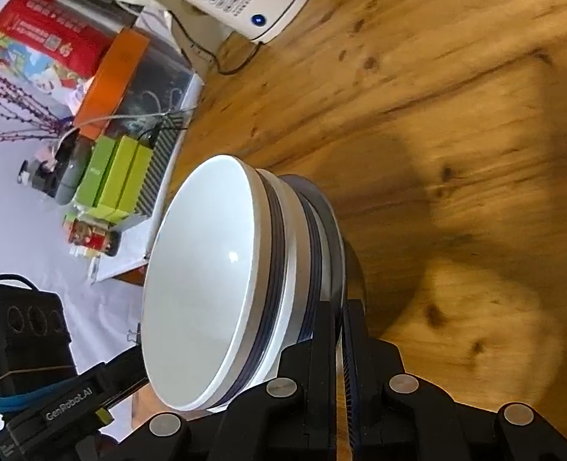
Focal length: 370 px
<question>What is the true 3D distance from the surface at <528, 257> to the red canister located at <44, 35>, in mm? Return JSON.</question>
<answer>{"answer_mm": 916}</answer>
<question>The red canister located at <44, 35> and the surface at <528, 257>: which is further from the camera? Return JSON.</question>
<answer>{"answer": "red canister located at <44, 35>"}</answer>
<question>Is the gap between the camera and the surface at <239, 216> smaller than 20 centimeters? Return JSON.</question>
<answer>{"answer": true}</answer>
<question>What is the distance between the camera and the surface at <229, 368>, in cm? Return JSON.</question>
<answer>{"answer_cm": 11.9}</answer>
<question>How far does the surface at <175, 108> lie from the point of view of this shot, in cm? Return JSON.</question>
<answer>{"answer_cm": 79.5}</answer>
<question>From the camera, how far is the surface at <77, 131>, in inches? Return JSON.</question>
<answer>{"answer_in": 29.5}</answer>
